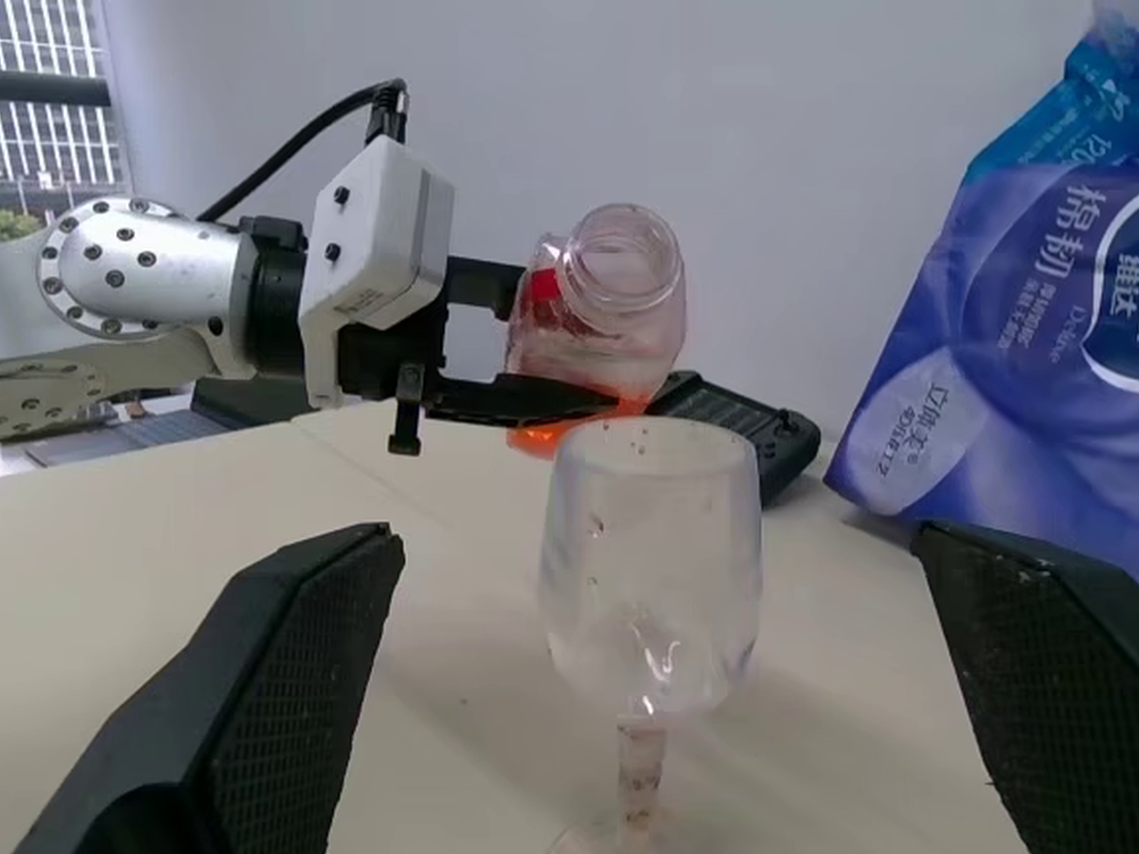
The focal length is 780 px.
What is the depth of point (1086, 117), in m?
0.505
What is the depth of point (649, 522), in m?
0.217
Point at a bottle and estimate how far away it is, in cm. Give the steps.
Location: (600, 305)
Edge pixels: (573, 382), (644, 208)
Apparent span = √((644 − 573)² + (382 − 208)²) = 188 px
Actual span ≈ 6.5 cm
Depth = focal length × actual span / apparent span = 780 × 6.5 / 188 = 27.0 cm
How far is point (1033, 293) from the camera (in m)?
0.475
